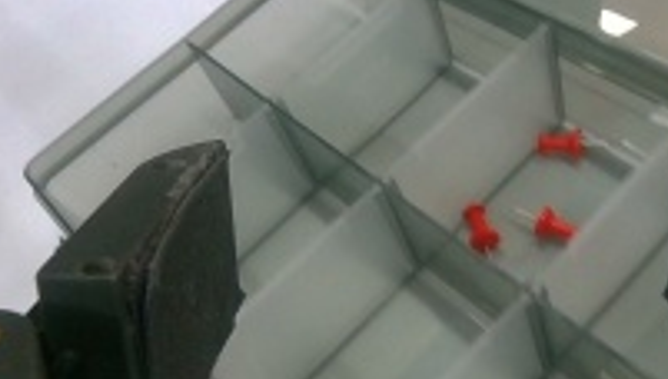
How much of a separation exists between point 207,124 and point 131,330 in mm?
194

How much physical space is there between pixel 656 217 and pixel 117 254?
0.14 meters

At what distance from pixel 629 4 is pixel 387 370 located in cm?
14.9

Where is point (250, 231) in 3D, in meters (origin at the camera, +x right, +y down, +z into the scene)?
(-0.025, 0.013, 0.230)

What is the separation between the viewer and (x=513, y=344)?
15.4 cm

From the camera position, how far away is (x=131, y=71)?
311 mm

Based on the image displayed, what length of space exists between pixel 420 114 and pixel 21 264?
5.91 inches

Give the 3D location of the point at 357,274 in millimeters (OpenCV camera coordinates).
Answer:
(7, 22, 191)

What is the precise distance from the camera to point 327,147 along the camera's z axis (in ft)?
0.63

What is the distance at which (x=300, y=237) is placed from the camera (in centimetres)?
23.1

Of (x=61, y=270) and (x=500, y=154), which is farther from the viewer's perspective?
(x=500, y=154)

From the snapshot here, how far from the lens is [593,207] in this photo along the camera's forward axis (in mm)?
201

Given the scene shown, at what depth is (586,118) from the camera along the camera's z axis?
218mm

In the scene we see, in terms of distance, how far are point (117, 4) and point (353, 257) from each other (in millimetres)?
214

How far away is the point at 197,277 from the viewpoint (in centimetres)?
8.8

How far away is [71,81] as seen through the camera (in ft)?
1.05

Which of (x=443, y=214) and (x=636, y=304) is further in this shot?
(x=443, y=214)

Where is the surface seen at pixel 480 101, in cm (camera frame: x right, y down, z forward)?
(3.8, -2.3, 18.7)

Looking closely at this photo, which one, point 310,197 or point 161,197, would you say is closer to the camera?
point 161,197

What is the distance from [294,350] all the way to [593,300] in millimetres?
77

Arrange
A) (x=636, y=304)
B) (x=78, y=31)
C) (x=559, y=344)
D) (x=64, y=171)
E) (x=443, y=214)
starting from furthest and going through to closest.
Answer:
(x=78, y=31)
(x=64, y=171)
(x=443, y=214)
(x=636, y=304)
(x=559, y=344)

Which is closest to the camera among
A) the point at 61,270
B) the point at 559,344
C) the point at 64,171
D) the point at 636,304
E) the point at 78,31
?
the point at 61,270

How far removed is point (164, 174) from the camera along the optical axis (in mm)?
93
